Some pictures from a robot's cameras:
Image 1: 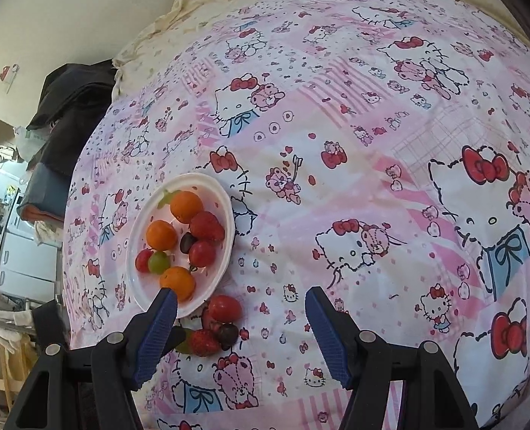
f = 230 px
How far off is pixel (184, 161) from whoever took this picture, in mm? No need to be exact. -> 340 mm from the camera.
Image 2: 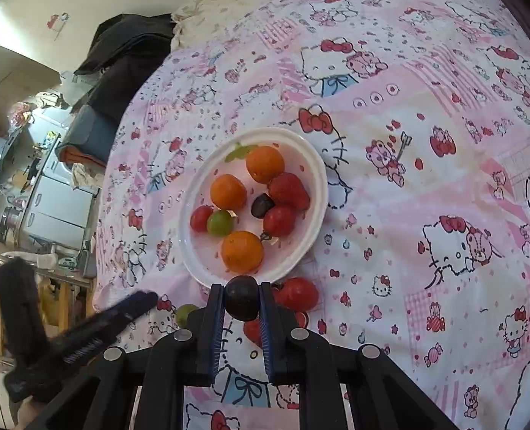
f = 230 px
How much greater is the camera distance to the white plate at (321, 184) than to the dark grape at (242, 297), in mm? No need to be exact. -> Around 107 mm, I think.
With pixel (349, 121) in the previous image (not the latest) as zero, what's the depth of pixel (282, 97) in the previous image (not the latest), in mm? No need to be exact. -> By about 63 mm.
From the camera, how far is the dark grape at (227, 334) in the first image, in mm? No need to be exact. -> 206 mm from the camera.
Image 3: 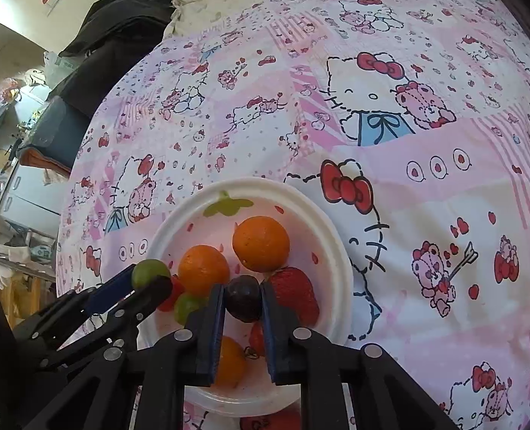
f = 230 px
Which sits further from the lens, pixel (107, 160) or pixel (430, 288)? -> It would be pixel (107, 160).
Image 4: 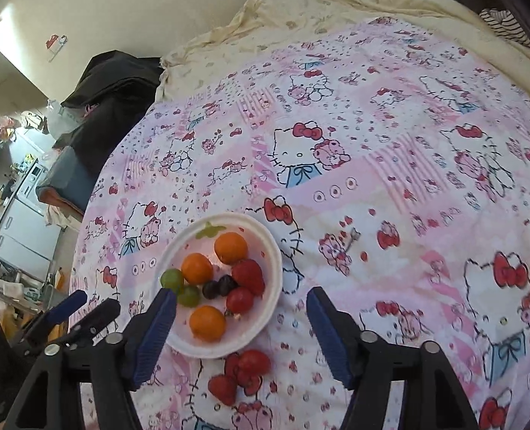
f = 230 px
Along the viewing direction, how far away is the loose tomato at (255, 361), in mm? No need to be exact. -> Roughly 203 mm.
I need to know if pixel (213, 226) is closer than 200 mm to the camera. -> Nope
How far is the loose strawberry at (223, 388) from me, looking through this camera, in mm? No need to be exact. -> Depth: 190 mm.
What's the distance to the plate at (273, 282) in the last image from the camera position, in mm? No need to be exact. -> Looks like 258 mm.
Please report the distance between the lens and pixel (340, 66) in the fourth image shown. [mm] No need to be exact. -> About 440 mm.
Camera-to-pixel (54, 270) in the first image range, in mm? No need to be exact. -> Pixel (54, 270) in the first image sits about 1782 mm away.
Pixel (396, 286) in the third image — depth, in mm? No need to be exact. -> 134 mm or so.
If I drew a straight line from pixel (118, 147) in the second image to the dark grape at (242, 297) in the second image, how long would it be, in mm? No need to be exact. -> Somewhere around 523 mm.
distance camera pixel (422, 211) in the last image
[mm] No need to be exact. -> I'd say 217 mm.
